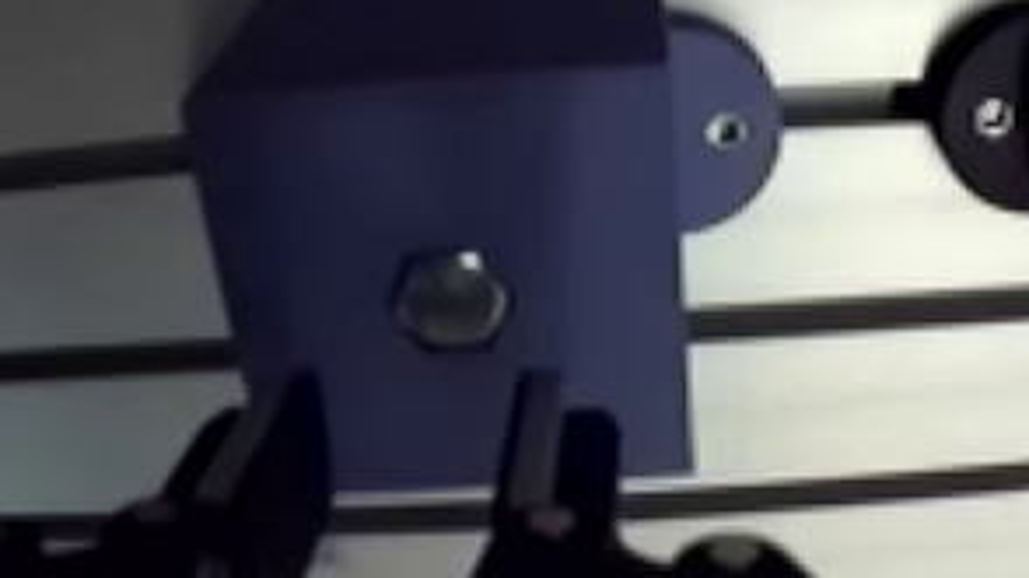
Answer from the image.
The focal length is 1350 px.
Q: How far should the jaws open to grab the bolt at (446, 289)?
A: Probably around 18 mm.
